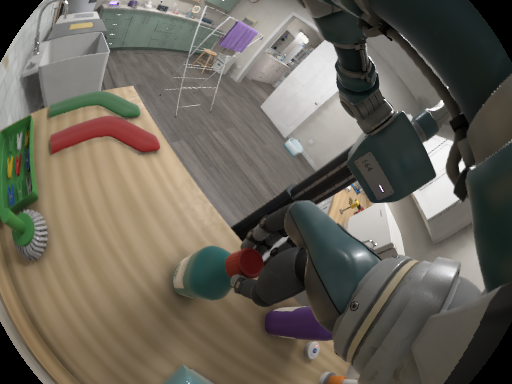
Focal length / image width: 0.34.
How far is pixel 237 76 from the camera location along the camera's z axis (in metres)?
3.342

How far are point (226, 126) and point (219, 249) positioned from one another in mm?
2331

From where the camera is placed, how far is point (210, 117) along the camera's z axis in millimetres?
2189

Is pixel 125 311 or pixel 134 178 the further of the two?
pixel 134 178

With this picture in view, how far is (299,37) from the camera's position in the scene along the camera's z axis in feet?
12.197

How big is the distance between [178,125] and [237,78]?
2.486m

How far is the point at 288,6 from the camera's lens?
6.582 feet

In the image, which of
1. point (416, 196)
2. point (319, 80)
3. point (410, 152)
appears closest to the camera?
point (410, 152)

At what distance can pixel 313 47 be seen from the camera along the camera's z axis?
182.82 inches

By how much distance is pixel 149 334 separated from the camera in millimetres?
223

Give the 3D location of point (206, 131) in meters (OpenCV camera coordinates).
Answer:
(-0.616, -0.752, 2.000)

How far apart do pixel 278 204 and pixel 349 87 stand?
58.2 centimetres

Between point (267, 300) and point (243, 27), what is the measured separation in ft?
6.459

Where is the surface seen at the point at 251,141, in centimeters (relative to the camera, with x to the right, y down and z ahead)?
(-6.7, -74.9, 248.9)

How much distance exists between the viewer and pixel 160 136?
1.600 ft

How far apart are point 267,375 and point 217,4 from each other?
5.073 meters

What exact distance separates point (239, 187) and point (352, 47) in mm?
1757

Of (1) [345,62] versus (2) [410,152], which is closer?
(1) [345,62]

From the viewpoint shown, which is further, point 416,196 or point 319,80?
point 319,80

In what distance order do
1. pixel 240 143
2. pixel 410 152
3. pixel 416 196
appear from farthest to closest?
1. pixel 240 143
2. pixel 416 196
3. pixel 410 152

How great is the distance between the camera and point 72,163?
10.32 inches

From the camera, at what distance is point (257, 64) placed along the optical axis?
12.356 feet

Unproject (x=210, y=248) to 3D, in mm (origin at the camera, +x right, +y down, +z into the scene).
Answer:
(-67, 83, 240)
